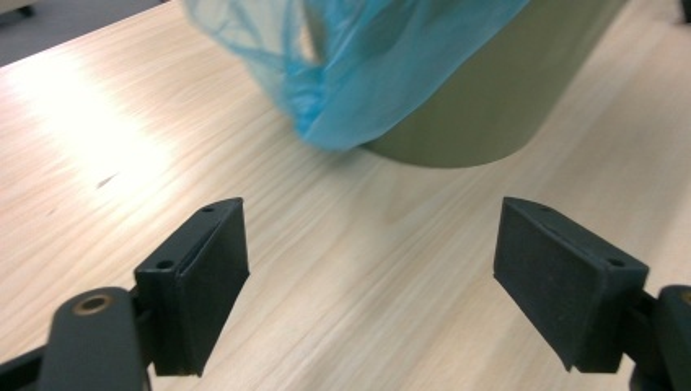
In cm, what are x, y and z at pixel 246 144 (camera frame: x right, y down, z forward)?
(-6.7, -3.5, 23.9)

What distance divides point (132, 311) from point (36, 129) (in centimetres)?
27.9

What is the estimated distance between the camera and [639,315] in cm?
6.3

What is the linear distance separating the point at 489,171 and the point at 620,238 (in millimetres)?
76

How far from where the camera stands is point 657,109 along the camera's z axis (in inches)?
9.81

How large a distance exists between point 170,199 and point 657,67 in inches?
14.81

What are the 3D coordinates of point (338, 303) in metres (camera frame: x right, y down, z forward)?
(-0.004, 0.052, 0.170)

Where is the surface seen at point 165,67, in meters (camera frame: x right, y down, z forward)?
(-0.153, -0.109, 0.300)

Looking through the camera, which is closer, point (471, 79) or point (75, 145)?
point (471, 79)

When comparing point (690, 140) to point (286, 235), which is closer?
point (286, 235)

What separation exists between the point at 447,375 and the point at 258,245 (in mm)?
111

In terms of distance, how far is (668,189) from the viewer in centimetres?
20.7

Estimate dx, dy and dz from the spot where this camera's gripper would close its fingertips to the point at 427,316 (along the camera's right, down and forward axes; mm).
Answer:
(29, 49, 52)

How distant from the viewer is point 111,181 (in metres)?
0.222

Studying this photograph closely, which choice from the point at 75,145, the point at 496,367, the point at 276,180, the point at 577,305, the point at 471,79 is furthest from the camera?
the point at 75,145

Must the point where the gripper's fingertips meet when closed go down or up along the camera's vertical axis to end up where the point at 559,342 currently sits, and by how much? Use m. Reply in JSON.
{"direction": "down", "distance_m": 0.024}

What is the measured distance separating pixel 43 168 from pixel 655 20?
0.516 meters

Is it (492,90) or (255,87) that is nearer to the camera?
(492,90)

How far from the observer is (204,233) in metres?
0.078

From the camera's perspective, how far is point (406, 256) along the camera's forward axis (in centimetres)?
18.5

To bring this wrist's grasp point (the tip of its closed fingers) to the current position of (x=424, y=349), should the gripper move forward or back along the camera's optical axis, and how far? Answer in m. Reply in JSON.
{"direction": "forward", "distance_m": 0.043}

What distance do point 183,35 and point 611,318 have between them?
37.8cm

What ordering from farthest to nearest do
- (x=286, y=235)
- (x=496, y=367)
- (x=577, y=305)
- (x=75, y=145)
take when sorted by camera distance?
(x=75, y=145), (x=286, y=235), (x=496, y=367), (x=577, y=305)

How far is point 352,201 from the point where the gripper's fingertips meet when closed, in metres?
0.094

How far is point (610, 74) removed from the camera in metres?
0.277

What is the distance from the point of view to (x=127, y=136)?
0.811 feet

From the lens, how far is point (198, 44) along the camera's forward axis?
320 mm
